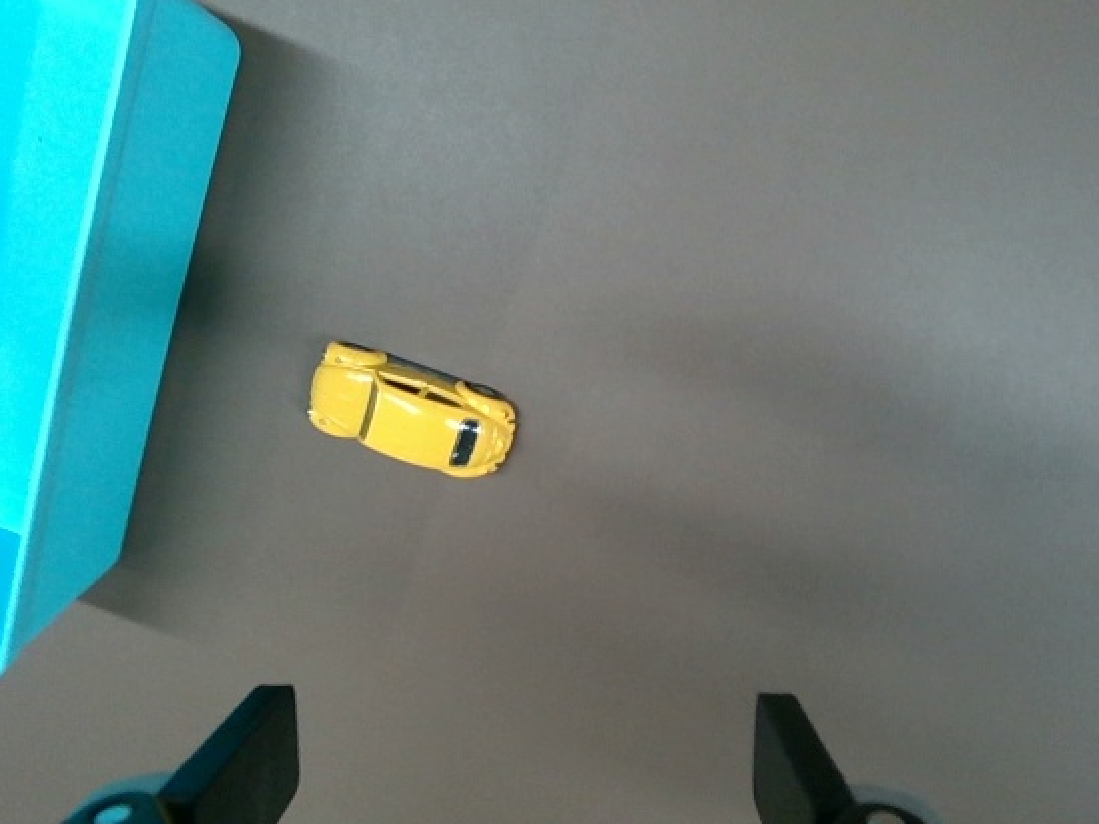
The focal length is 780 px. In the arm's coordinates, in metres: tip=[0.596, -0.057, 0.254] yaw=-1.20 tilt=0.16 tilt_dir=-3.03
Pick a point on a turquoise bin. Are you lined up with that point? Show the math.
Turquoise bin: at (77, 77)
Going straight down, the gripper lands at: (575, 444)
Gap right in the picture: about -0.240 m
Gap up in the picture: about 0.187 m
Picture right, in the arm's axes = (cos(yaw), sin(yaw)) = (cos(-1.20), sin(-1.20)) = (0.362, -0.932)
Picture up, in the arm's axes = (-sin(yaw), cos(yaw)) = (0.932, 0.362)
Move = gap right * picture right + gap up * picture up = -0.240 * (0.362, -0.932) + 0.187 * (0.932, 0.362) = (0.087, 0.291) m
Target = tip + move = (0.596, -0.057) + (0.087, 0.291) = (0.683, 0.234) m
Length of the move = sqrt(0.087^2 + 0.291^2) = 0.304 m
Lined up (within 0.02 m)? 0.304 >= 0.02, so no
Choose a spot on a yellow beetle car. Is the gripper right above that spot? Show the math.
Yellow beetle car: at (430, 418)
Going straight down, the gripper lands at: (575, 444)
Gap right in the picture: about -0.069 m
Gap up in the picture: about 0.023 m
Picture right, in the arm's axes = (cos(yaw), sin(yaw)) = (cos(-1.20), sin(-1.20)) = (0.362, -0.932)
Picture up, in the arm's axes = (-sin(yaw), cos(yaw)) = (0.932, 0.362)
Move = gap right * picture right + gap up * picture up = -0.069 * (0.362, -0.932) + 0.023 * (0.932, 0.362) = (-0.004, 0.073) m
Target = tip + move = (0.596, -0.057) + (-0.004, 0.073) = (0.592, 0.016) m
Length of the move = sqrt((-0.004)^2 + 0.073^2) = 0.073 m
Lined up (within 0.02 m)? 0.073 >= 0.02, so no
